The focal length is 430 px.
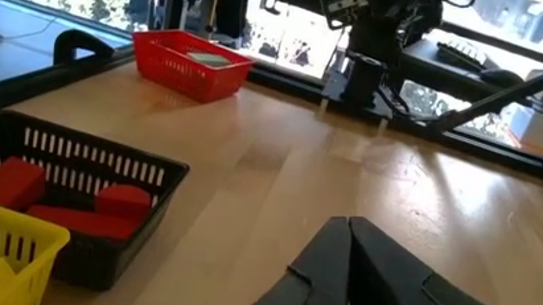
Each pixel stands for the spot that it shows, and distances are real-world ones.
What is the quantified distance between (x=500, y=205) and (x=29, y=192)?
1.835 ft

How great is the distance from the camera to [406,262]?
0.243 feet

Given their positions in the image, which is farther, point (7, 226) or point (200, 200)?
point (200, 200)

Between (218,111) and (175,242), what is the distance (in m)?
0.301

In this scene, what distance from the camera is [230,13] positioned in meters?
2.993

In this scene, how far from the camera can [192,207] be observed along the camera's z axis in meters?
0.394

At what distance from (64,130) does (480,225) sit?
0.466 m

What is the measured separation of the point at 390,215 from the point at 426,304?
432mm

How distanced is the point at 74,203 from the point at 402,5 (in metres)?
0.408

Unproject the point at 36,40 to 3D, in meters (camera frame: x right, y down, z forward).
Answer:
(-1.749, -0.836, 3.329)

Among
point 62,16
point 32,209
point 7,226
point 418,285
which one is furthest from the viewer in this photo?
point 62,16

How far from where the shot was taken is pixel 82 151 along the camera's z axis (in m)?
0.362

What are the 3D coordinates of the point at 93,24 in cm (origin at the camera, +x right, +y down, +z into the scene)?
(-146.7, -105.6, 366.0)

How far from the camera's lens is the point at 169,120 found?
548 mm

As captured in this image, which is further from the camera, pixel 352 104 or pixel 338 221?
pixel 352 104

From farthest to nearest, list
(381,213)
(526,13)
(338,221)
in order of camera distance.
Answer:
(526,13)
(381,213)
(338,221)

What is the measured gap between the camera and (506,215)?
553mm

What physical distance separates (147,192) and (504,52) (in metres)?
3.591

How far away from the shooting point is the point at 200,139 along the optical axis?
0.524 meters

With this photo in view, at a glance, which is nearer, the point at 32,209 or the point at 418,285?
the point at 418,285

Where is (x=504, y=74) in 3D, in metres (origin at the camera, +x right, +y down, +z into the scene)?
(0.609, -0.204, 1.076)

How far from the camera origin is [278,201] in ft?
1.446

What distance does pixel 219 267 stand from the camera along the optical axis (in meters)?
0.331
